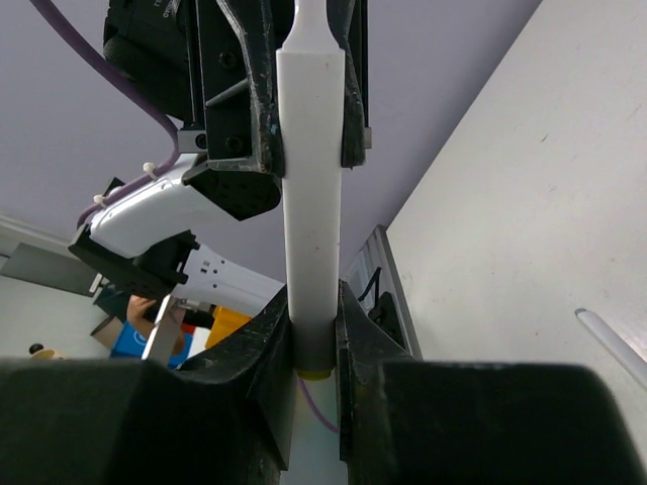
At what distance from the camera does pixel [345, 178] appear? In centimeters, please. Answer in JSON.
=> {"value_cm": 79.5}
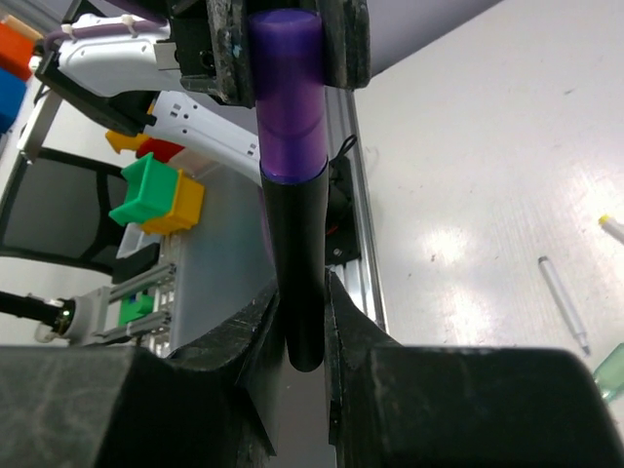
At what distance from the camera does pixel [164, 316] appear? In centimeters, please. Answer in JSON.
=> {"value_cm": 86.0}
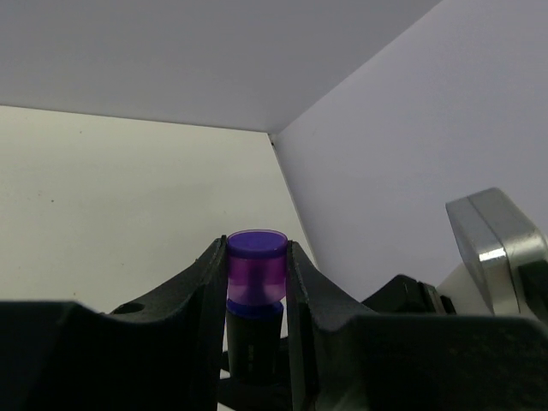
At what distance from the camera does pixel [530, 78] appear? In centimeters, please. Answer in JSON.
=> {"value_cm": 53.1}
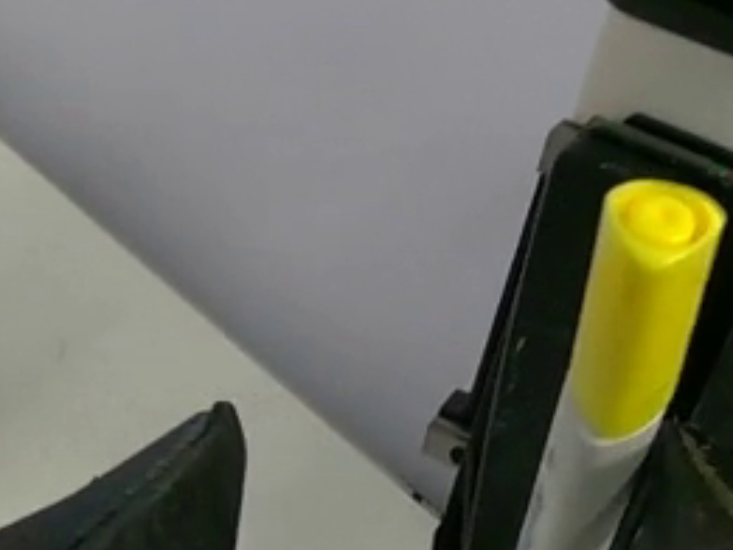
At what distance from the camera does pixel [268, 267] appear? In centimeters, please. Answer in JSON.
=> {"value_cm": 84.2}
